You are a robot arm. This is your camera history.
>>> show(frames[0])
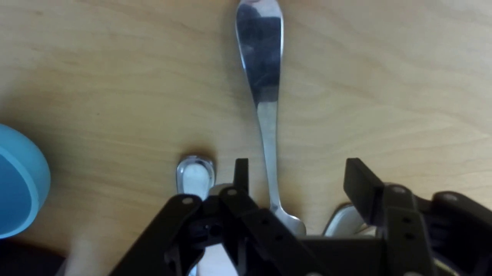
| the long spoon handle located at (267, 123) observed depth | 17.5 centimeters. |
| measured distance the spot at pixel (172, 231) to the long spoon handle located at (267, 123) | 9.7 centimeters. |
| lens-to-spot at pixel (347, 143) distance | 18.4 centimeters. |
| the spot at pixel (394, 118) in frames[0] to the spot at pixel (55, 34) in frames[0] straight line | 19.9 centimeters. |
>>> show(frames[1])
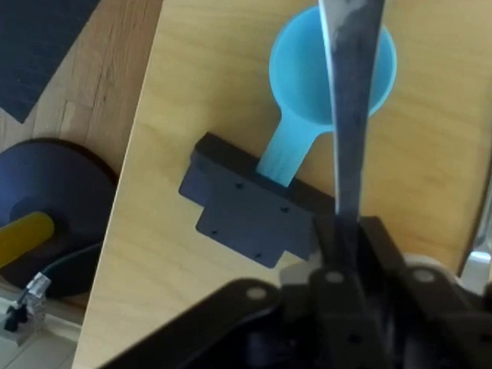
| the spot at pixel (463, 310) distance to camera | 11.0 centimeters. |
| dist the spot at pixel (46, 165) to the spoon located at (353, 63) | 111.5 centimeters. |
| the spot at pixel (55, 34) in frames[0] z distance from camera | 14.9 centimeters. |
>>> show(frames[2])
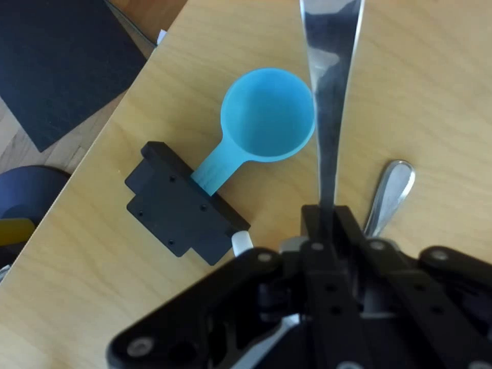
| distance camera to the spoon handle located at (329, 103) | 15.6 centimeters. |
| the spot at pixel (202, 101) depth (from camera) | 31.9 centimeters. |
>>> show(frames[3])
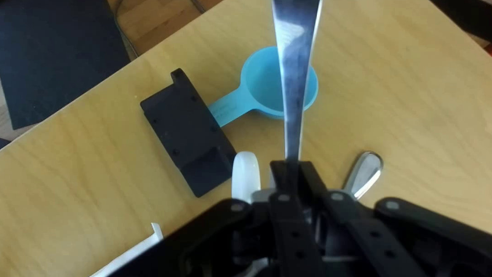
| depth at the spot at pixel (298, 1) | 15.6 centimeters. |
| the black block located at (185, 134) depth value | 25.8 centimeters. |
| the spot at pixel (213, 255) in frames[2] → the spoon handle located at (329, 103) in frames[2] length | 18.3 centimeters. |
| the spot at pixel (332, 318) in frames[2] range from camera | 8.5 centimeters. |
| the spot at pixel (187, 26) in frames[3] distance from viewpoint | 34.3 centimeters. |
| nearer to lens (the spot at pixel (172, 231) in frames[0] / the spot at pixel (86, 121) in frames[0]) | The spot at pixel (172, 231) in frames[0]. |
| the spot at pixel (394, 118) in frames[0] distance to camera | 17.6 centimeters. |
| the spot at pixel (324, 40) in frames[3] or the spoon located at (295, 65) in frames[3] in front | The spoon located at (295, 65) in frames[3]. |
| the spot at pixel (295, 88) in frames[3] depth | 16.1 centimeters. |
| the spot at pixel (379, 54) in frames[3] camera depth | 38.0 centimeters. |
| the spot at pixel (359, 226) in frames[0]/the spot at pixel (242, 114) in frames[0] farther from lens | The spot at pixel (359, 226) in frames[0]. |
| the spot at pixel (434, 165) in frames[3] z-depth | 34.6 centimeters. |
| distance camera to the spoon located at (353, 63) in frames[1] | 16.2 centimeters. |
